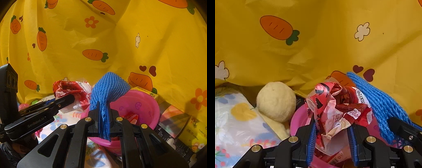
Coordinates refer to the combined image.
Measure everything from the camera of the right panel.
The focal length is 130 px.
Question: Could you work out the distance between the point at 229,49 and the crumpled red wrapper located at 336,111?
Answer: About 36.6 centimeters apart.

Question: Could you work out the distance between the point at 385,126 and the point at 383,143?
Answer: About 7.2 centimeters apart.

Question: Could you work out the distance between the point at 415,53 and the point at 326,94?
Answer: About 36.4 centimeters apart.

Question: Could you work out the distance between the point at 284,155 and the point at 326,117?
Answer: About 4.4 centimeters apart.

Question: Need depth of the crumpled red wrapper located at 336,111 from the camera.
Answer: 9.6 centimeters or so.

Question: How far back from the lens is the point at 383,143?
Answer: Approximately 6.7 centimeters.

